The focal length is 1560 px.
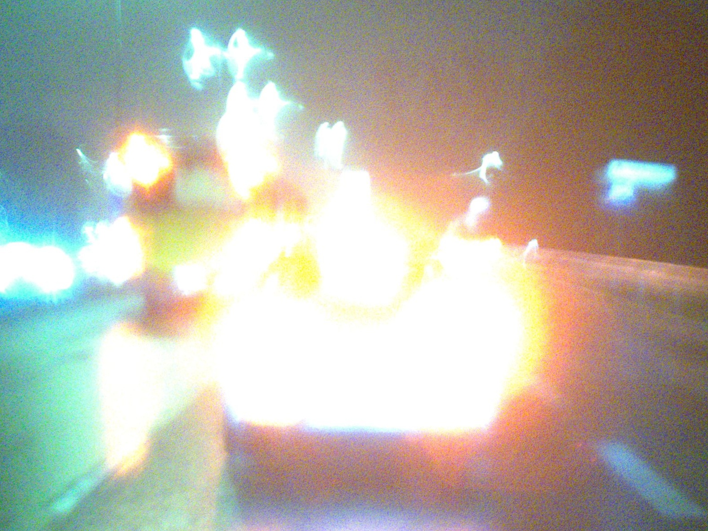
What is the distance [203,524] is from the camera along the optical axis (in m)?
8.37

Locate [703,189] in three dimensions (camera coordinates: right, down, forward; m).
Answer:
(8.87, -1.93, 39.40)

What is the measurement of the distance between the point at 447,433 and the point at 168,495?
1.69 meters

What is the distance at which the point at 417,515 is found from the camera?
28.3 feet

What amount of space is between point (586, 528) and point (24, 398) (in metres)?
7.41

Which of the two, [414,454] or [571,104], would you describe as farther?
[571,104]

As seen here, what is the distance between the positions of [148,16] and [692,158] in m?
15.1

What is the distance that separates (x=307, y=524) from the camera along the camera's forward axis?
8.65 meters

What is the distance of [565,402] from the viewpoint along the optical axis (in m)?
14.5

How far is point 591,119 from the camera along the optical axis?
39.6 m

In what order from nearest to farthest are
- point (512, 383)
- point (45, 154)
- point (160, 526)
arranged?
point (160, 526), point (512, 383), point (45, 154)

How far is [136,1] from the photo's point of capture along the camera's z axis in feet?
139

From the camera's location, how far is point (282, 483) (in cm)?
929

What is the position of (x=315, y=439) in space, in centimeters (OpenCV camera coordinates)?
(-22, 100, 902)

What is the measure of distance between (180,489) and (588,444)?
3.52m

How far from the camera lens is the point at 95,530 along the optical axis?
8083 mm

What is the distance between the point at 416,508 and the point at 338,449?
59 cm

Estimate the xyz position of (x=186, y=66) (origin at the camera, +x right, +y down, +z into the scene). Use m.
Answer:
(-4.60, -5.41, 42.70)

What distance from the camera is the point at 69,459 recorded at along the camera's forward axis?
10.5 m

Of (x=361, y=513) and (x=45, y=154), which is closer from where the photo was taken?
(x=361, y=513)

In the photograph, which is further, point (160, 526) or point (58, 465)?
point (58, 465)

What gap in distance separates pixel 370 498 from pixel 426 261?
1.46 m

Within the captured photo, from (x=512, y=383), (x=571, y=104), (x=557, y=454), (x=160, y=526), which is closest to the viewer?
(x=160, y=526)
